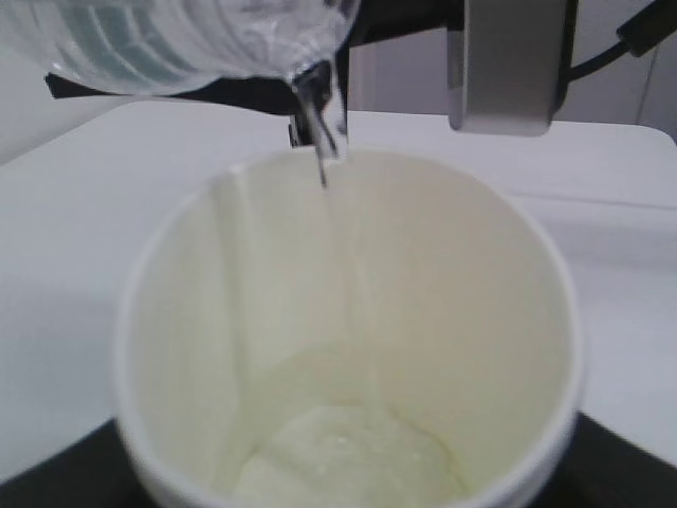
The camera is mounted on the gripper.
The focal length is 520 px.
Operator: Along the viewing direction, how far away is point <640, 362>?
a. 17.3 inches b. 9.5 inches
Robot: b.
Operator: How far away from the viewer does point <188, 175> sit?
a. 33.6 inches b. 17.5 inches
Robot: b.
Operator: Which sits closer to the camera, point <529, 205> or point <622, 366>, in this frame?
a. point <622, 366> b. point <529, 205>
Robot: a.
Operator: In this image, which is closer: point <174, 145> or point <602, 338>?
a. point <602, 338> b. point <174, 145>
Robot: a.
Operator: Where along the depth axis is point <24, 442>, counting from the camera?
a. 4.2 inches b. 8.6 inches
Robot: b.
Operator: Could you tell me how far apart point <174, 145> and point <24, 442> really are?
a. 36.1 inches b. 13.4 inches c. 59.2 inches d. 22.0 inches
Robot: b.
